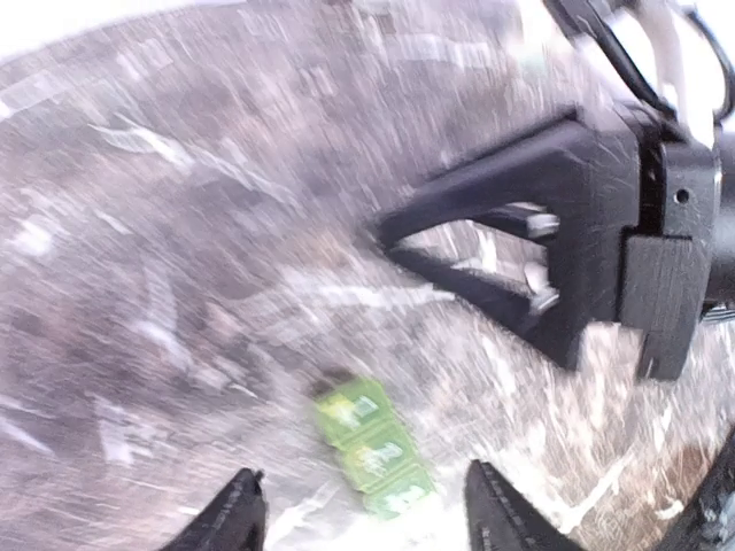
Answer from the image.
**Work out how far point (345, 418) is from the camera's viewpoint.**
21.2 cm

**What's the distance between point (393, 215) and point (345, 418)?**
13.1 cm

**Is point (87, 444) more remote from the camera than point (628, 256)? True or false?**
True

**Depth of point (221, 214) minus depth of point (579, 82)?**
-18.8 cm

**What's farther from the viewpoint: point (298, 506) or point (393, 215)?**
Point (298, 506)

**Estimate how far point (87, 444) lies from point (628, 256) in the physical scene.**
26.8 cm

